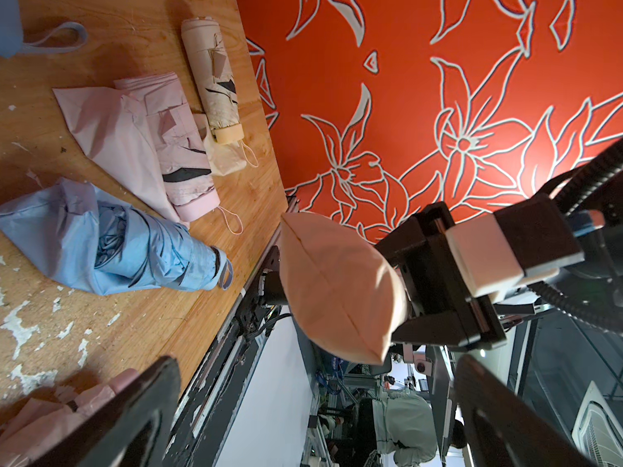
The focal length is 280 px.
1. You're trying to reach the fabric at 368,309. Move left or right? Tell me briefly.
Right, judging by the image.
2. if the hand moves 4 centimeters straight ahead, does it still fall short of the fabric at 368,309
No.
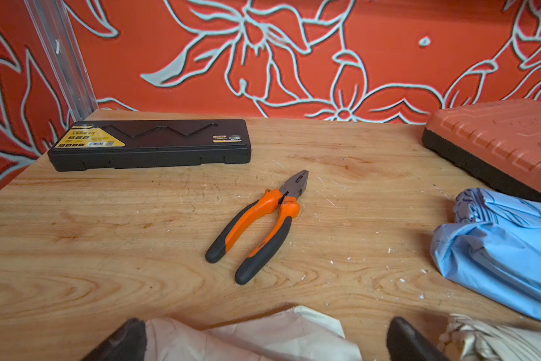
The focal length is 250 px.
3. You're trying to reach the light blue sleeve at 528,253. Move left or right? Tell me briefly.
Right, judging by the image.
4. if the hand moves 20 centimeters straight ahead, does it still fall short of the light blue sleeve at 528,253
No.
